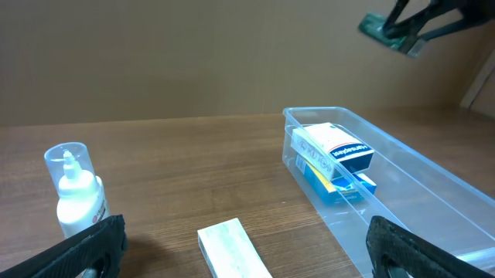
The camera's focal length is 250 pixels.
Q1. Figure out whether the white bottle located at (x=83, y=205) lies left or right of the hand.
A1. Left!

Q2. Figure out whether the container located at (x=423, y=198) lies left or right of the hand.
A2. Right!

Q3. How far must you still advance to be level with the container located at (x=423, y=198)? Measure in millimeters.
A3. About 187 millimeters, forward only.

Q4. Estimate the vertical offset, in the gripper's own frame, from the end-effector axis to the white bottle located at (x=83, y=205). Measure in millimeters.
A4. Move the gripper 70 millimeters down.

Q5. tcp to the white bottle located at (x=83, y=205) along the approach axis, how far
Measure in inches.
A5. Approximately 3.6 inches.

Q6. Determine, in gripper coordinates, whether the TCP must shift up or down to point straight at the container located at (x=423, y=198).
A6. Move the gripper down.

